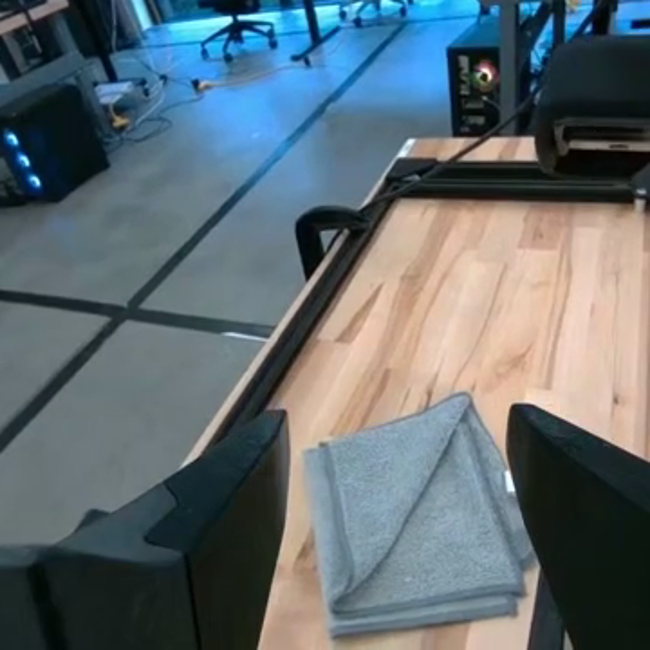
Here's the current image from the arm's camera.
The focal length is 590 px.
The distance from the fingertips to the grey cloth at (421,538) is 33 cm.
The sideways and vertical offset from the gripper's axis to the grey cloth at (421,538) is 5 cm to the right and 22 cm down.
